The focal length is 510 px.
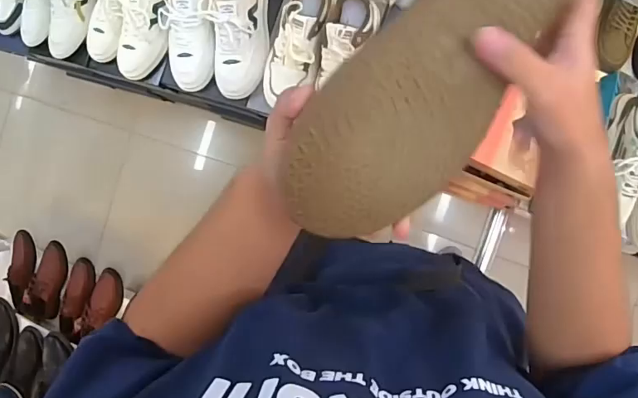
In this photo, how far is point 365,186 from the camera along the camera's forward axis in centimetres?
32.4

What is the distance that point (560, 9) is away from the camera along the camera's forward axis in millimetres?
282

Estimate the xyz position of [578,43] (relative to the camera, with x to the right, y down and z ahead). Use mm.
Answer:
(168, -100, 289)

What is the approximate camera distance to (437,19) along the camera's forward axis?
0.280m

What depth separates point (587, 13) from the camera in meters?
0.288

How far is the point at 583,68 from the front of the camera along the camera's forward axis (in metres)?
0.293

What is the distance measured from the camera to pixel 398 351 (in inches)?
13.08

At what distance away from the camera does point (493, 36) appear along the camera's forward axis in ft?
0.900

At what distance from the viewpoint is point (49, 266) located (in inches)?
60.21

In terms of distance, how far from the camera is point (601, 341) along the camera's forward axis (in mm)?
363
